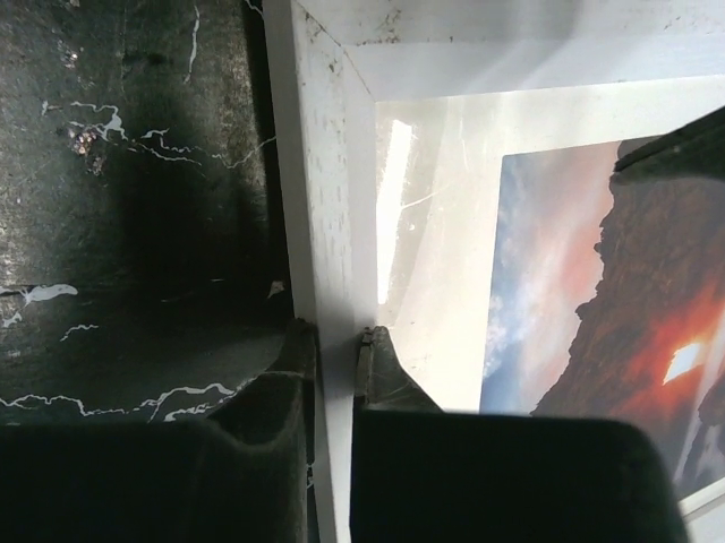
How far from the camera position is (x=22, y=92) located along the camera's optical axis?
0.345 ft

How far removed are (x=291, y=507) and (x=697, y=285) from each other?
22.2 centimetres

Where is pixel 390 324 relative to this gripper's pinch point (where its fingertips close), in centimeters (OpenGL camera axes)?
(1.4, 0.2, -0.7)

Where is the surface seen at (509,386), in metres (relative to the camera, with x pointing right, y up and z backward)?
(0.058, -0.045, -0.193)

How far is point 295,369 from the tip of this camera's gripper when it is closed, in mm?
46

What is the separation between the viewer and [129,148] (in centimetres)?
11.8

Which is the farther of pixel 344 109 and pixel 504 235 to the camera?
pixel 504 235

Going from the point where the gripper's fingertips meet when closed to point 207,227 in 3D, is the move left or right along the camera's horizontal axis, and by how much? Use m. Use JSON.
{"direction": "left", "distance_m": 0.036}

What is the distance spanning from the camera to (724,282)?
0.222m

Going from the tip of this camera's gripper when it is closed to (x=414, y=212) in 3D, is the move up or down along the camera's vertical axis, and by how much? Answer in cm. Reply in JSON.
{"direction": "up", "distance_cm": 3.6}

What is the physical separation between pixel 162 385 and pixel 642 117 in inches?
6.94

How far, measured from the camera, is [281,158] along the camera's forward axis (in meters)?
0.124

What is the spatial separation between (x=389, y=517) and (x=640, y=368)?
0.239 m

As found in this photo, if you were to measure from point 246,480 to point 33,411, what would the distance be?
115mm

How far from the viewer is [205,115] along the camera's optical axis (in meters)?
0.121

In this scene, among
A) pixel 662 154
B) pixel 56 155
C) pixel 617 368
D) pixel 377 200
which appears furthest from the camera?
pixel 617 368

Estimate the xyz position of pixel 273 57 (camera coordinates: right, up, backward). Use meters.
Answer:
(-0.021, 0.051, -0.117)

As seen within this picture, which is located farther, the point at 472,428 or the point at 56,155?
the point at 56,155

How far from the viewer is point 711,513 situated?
0.315m

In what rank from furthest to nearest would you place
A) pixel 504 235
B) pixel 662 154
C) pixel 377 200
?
1. pixel 504 235
2. pixel 377 200
3. pixel 662 154

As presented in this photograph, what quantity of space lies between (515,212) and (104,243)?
0.119 m

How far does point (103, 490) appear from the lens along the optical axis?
3.1cm

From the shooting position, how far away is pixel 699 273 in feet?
0.692

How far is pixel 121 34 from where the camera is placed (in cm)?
10.8

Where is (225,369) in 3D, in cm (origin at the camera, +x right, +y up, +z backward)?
(-4.2, -3.0, -15.2)
